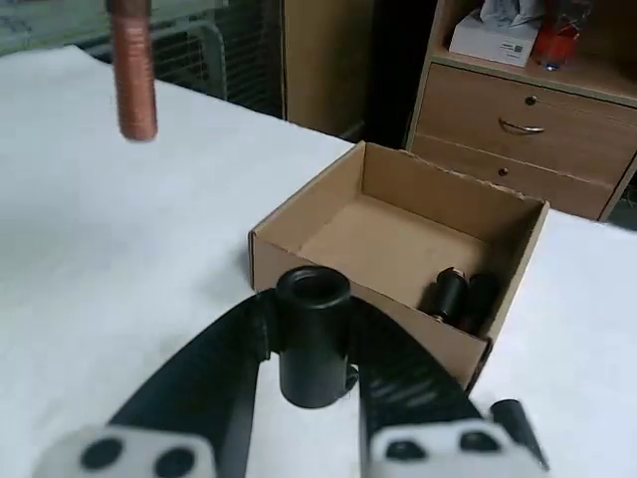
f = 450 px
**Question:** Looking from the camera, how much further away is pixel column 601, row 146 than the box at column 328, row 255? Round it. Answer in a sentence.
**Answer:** I'd say 69 centimetres.

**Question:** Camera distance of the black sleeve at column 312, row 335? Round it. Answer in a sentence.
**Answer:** The camera is 12 centimetres from the black sleeve at column 312, row 335.

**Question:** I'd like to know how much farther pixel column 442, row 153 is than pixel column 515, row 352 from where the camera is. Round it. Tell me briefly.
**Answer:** 93 centimetres farther.

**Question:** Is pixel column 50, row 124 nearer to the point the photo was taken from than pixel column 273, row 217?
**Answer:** no

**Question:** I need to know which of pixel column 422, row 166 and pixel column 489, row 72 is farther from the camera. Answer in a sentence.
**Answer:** I'd go with pixel column 489, row 72.

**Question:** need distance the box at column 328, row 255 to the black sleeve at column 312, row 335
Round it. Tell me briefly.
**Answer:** roughly 22 centimetres

